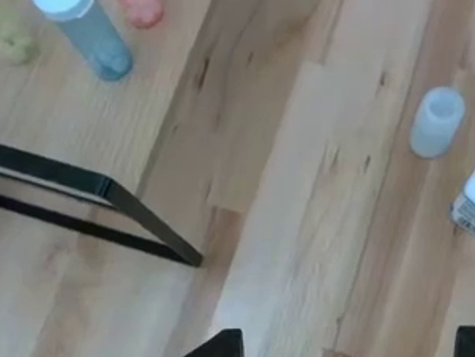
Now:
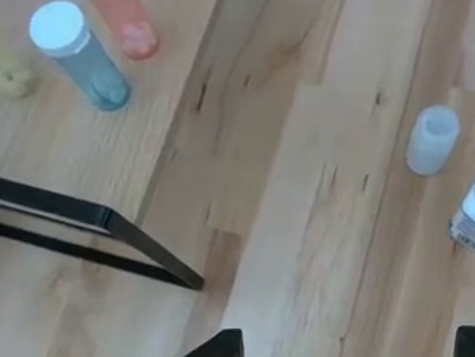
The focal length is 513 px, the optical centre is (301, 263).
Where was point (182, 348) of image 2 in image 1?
[178, 325]
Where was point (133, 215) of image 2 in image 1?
[134, 188]
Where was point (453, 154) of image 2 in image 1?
[457, 137]
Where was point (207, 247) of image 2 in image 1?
[206, 224]
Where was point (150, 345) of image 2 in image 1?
[147, 320]
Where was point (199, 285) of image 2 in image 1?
[198, 261]
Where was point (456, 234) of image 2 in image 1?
[457, 218]
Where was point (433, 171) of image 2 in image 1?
[435, 153]
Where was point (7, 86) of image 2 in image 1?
[7, 51]
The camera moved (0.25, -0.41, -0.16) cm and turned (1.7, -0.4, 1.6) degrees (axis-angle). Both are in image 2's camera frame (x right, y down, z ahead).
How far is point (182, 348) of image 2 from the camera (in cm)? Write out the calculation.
Same point in image 1: (178, 325)
Lens distortion: small
Corrected for the turn = (178, 325) rotated by (-1.7, 0.4, -1.6) degrees = (183, 344)
Shift in y = 344 - 348 = -4 px, too small to triangulate
Depth ~ 41.2 cm
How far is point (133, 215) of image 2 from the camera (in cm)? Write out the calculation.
Same point in image 1: (134, 188)
Lens distortion: small
Corrected for the turn = (134, 188) rotated by (-1.7, 0.4, -1.6) degrees = (137, 208)
Shift in y = 208 - 215 = -7 px, too small to triangulate
Depth ~ 28.1 cm
